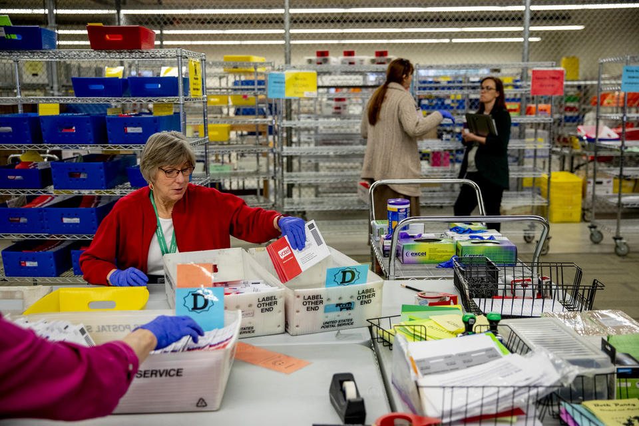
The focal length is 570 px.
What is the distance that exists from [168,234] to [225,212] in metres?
0.30

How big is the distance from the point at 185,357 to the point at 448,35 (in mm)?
14872

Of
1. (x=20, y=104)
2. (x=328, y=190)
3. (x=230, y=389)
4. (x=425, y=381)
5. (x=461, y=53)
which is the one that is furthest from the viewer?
(x=461, y=53)

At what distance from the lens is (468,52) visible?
52.4 feet

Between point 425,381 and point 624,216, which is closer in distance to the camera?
point 425,381

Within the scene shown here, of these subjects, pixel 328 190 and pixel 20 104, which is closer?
pixel 20 104

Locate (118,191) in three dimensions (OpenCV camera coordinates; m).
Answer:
(-1.49, -0.16, 4.25)

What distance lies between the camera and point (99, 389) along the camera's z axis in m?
1.14

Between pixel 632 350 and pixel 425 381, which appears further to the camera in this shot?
pixel 632 350

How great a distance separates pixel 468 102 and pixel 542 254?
193 cm

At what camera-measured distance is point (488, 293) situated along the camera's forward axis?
7.10 ft

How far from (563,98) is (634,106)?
10.3ft

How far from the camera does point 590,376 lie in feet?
4.76

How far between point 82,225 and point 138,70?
291 centimetres

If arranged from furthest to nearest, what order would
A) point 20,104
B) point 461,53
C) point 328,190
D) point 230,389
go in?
1. point 461,53
2. point 328,190
3. point 20,104
4. point 230,389

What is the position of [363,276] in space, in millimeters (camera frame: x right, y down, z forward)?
(152, 221, 1993)

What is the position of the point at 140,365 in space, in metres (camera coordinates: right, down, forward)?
(-0.44, 0.38, 1.41)

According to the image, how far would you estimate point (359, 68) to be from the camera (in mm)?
6355

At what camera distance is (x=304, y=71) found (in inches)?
235

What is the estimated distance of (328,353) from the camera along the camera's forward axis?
184 cm

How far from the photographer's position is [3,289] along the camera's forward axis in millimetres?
2035

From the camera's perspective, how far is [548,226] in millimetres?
2576

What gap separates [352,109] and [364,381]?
5993 mm
